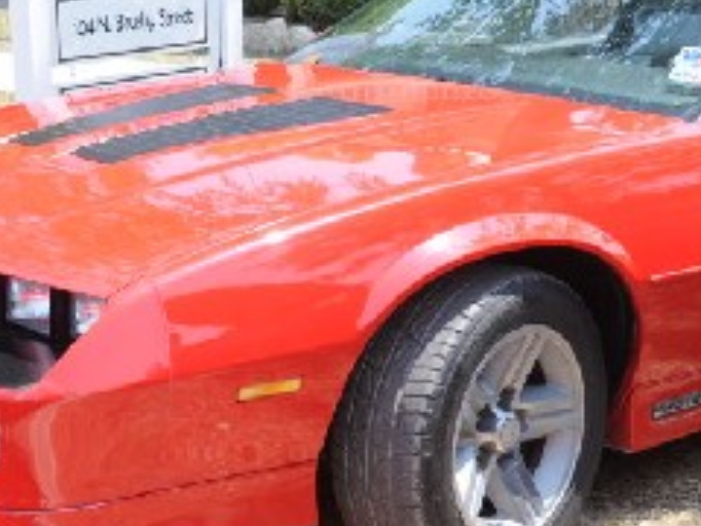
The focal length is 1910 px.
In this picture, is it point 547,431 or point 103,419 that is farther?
point 547,431

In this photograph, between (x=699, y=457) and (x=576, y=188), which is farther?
(x=699, y=457)

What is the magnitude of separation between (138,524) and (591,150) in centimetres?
143

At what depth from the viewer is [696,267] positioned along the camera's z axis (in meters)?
4.64

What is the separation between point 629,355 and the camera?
15.1 feet

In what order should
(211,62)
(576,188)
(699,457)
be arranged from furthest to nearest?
(211,62) > (699,457) > (576,188)

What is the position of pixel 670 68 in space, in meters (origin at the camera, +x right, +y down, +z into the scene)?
(0.84, -0.51, 4.99)

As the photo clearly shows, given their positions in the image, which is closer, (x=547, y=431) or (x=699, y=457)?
(x=547, y=431)

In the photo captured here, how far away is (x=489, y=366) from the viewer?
4.30 meters

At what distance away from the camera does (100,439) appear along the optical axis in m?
3.76

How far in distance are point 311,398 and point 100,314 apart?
502mm

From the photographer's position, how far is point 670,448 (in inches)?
214

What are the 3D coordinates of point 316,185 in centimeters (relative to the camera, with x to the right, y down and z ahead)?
(-7, -17, 424)

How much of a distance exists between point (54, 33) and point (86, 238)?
12.8 ft

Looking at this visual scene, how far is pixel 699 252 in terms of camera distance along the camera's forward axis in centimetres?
465

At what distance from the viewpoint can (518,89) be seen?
16.7 feet

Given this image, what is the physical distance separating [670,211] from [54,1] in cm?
384

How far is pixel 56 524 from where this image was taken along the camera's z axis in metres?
3.76

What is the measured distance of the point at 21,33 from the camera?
7.72 m

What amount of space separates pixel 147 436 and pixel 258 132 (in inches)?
43.5

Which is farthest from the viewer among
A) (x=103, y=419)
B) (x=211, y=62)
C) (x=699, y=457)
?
(x=211, y=62)

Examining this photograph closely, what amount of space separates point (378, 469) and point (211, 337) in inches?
20.0

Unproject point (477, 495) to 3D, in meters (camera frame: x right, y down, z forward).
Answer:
(0.28, 0.52, 4.30)
